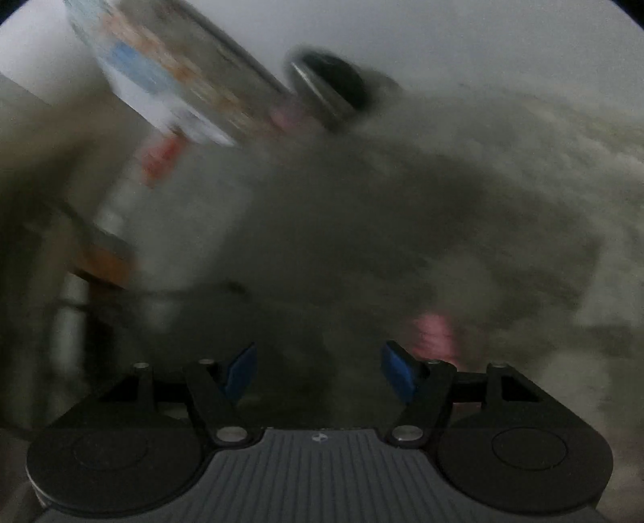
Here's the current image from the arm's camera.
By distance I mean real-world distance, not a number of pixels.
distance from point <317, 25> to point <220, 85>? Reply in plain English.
The actual distance between point <317, 25> and point <220, 85> is close to 445 millimeters.
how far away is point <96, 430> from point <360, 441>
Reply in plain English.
The direct distance between point <360, 441> and point <96, 430> works out to 58 millimeters.
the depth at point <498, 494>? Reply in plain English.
The camera is separated from point <498, 494> by 35 millimeters.
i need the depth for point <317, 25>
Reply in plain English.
Seen from the camera, point <317, 25> lies at a depth of 505 millimeters.
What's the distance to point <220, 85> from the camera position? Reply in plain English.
Relative to the camera, point <220, 85> sits at a depth of 805 millimeters.
